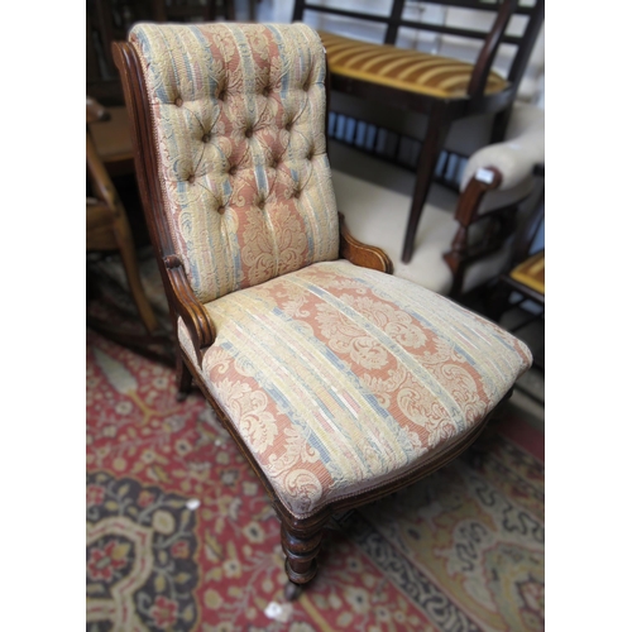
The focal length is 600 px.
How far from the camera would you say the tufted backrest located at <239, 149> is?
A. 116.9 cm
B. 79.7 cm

A

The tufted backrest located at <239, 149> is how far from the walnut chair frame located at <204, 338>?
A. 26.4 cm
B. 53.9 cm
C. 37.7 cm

C

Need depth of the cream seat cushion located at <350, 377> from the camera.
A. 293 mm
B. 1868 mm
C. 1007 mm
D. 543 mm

C

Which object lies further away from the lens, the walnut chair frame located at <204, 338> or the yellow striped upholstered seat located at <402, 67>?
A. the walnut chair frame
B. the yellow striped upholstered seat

B

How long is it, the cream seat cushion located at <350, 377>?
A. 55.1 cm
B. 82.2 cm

A

